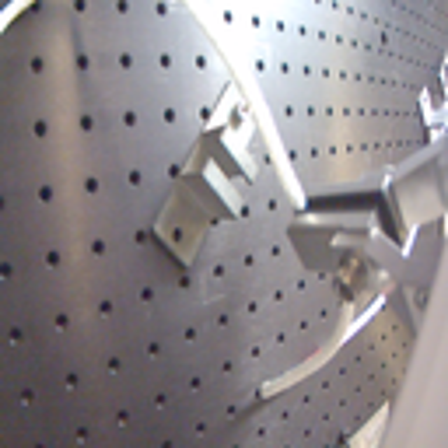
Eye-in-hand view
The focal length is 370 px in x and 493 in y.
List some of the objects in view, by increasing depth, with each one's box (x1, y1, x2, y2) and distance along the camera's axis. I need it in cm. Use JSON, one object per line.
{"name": "silver metal bracket", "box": [154, 84, 259, 266], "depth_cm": 20.4}
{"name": "white plastic tube", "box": [343, 294, 385, 343], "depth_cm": 32.3}
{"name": "silver metal bracket", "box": [416, 56, 448, 144], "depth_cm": 40.1}

